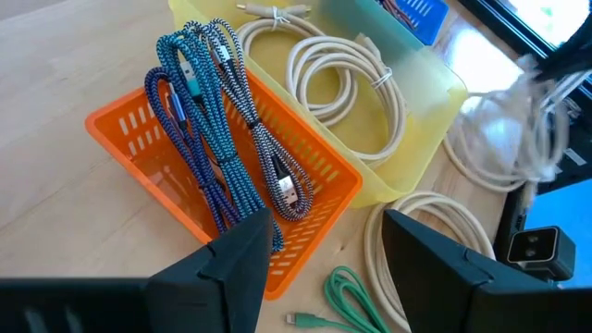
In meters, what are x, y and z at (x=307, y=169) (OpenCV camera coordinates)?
(0.007, 0.000, 0.241)

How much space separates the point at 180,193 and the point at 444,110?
0.281 m

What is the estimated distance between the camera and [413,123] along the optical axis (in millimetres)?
358

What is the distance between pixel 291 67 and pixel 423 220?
0.654 feet

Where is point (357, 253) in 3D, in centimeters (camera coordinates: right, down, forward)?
(5.2, 7.4, 26.3)

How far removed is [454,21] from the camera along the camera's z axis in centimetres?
52.3

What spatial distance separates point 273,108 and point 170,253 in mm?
129

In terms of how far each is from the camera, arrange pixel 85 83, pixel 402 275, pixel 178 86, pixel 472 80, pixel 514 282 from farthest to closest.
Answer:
1. pixel 472 80
2. pixel 85 83
3. pixel 178 86
4. pixel 402 275
5. pixel 514 282

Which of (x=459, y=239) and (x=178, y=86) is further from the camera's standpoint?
(x=459, y=239)

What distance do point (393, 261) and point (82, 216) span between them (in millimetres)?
204

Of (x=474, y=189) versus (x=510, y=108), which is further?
(x=510, y=108)

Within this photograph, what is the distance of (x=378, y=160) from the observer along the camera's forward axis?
10.86 inches

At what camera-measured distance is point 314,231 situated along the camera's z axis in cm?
20.1

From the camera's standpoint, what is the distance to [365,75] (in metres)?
0.326

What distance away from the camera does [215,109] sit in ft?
0.675

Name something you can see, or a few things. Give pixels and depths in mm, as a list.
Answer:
- orange bin (222, 176): 218 mm

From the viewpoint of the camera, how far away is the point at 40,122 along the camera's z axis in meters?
0.214

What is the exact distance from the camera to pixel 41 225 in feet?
0.620
